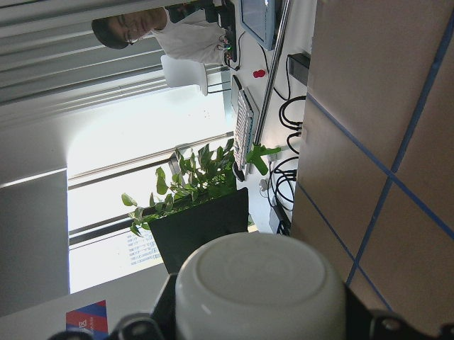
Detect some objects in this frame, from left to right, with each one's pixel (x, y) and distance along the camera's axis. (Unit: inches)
- white keyboard: [246, 122], 47.2 in
- red object: [257, 74], 38.6 in
- black cable: [282, 229], 46.5 in
- black power adapter: [299, 64], 28.3 in

